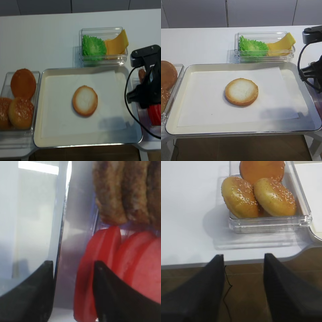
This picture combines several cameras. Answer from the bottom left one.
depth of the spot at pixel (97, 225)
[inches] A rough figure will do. 8 in
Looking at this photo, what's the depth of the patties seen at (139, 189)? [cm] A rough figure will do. 13 cm
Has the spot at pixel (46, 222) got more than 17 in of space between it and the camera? no
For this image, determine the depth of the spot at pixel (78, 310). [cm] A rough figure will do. 13 cm
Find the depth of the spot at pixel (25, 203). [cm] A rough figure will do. 18 cm
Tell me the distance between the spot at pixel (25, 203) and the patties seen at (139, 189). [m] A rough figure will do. 0.11 m
